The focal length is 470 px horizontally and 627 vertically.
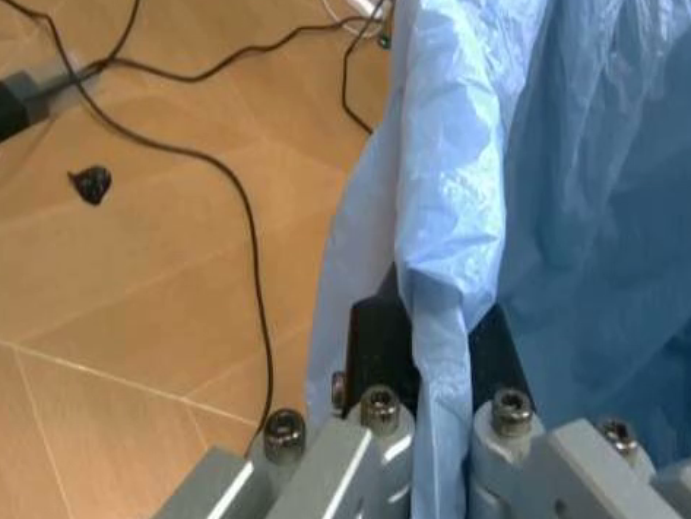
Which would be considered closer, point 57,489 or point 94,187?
point 57,489

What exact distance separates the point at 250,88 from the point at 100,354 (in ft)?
1.557

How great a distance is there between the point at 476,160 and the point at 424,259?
0.023 m

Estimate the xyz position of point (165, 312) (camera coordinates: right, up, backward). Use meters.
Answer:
(-0.237, -0.054, -0.649)

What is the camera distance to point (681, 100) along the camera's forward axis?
0.550 ft

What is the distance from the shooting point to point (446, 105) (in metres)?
0.112

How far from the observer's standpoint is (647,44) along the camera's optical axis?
0.539ft

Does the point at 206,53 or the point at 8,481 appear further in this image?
the point at 206,53

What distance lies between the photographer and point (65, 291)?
63.0 cm

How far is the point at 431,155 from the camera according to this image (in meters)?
0.109

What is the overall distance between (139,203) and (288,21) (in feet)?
1.658

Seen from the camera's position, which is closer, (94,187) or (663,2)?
(663,2)

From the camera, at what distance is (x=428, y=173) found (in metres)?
0.108

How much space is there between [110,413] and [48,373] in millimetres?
80

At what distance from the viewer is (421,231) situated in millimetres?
104

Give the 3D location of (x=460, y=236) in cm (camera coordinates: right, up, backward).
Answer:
(2.6, 0.4, -10.3)

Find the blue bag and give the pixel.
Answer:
[615,155]

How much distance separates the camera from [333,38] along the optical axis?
1.081 m
